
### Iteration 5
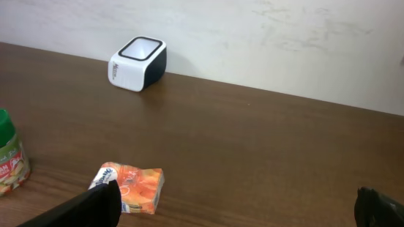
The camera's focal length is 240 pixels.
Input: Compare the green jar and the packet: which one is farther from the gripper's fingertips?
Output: the green jar

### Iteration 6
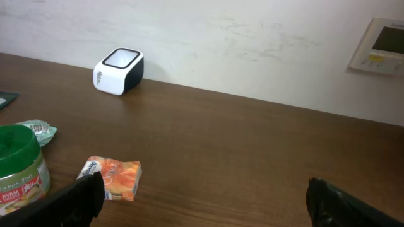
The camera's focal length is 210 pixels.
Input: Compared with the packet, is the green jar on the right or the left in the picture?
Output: left
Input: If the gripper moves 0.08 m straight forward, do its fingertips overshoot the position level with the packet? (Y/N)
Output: N
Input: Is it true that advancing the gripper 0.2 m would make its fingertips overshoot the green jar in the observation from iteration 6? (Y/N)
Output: Y
